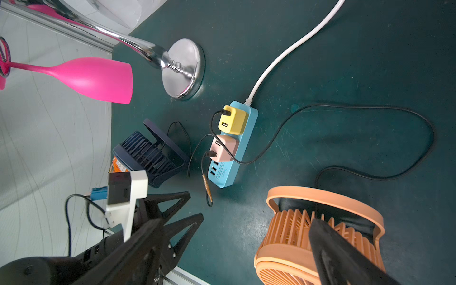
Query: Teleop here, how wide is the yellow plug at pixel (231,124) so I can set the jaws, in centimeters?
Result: 4.9 cm, roughly.
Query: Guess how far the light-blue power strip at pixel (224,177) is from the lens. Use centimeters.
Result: 31.3 cm, roughly.
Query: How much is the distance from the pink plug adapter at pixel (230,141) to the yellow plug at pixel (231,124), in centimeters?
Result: roughly 3.6 cm
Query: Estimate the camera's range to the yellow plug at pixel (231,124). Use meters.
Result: Depth: 0.272 m.
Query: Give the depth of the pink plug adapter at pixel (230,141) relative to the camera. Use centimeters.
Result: It's about 29.3 cm away.
